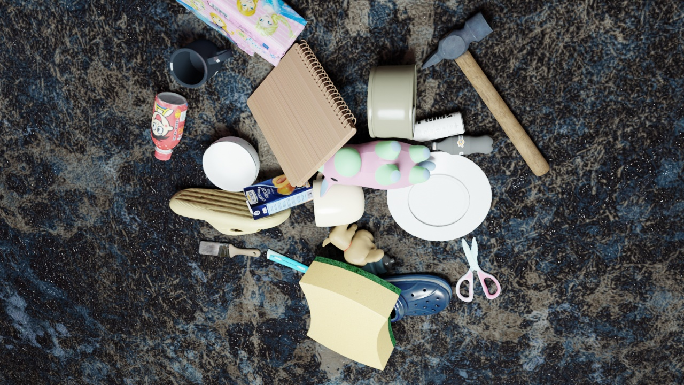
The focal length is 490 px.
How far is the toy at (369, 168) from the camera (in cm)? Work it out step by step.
Endpoints: (318, 170), (429, 158)
Actual span ~ 20.8 cm
Span in pixels = sqrt((429 - 318)**2 + (170 - 158)**2) = 112 px
Distance from the camera = focal length * actual span / span in pixels = 490 * 20.8 / 112 = 91.0 cm
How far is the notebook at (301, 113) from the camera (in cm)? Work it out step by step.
Endpoints: (271, 70), (329, 159)
Actual span ~ 19.0 cm
Span in pixels = sqrt((329 - 271)**2 + (159 - 70)**2) = 106 px
Distance from the camera = focal length * actual span / span in pixels = 490 * 19.0 / 106 = 87.8 cm
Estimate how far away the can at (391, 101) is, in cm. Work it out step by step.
Endpoints: (393, 65), (390, 138)
Actual span ~ 12.5 cm
Span in pixels = sqrt((393 - 390)**2 + (138 - 65)**2) = 73 px
Distance from the camera = focal length * actual span / span in pixels = 490 * 12.5 / 73 = 83.9 cm
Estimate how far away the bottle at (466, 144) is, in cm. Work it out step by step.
Endpoints: (432, 144), (492, 144)
Actual span ~ 11.3 cm
Span in pixels = 492 - 432 = 60 px
Distance from the camera = focal length * actual span / span in pixels = 490 * 11.3 / 60 = 92.3 cm
